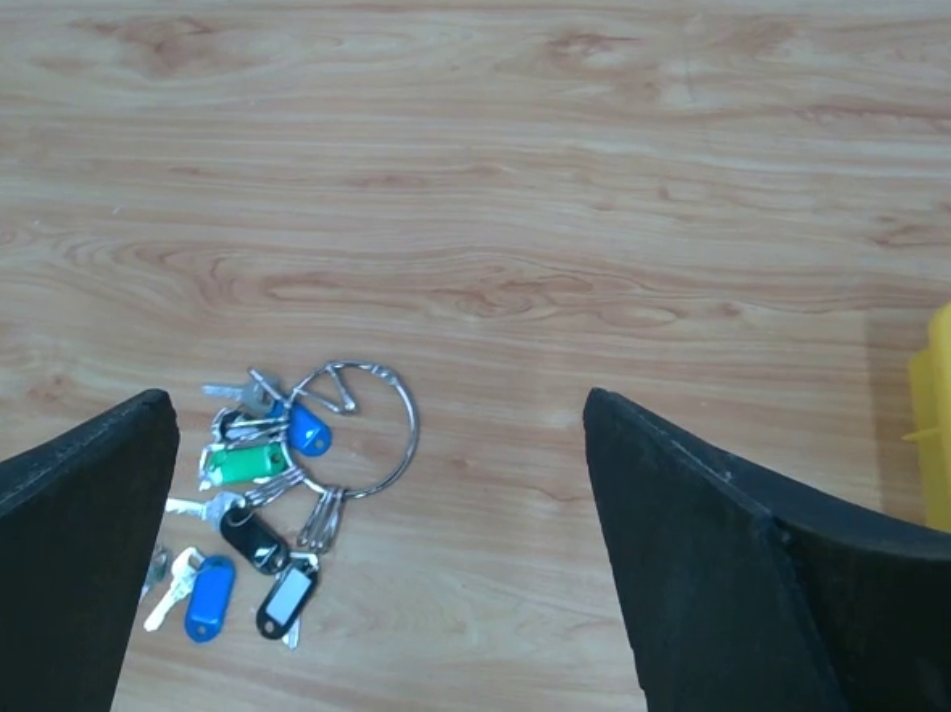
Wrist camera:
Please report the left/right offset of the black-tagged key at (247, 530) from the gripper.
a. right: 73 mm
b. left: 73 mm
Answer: b. left: 73 mm
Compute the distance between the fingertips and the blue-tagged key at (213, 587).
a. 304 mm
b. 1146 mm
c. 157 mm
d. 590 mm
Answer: a. 304 mm
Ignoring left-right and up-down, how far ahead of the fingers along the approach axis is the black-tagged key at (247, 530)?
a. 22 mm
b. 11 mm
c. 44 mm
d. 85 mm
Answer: d. 85 mm
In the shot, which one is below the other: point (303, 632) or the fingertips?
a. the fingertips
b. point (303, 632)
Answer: b. point (303, 632)
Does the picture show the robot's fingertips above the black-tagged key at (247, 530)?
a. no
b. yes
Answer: b. yes
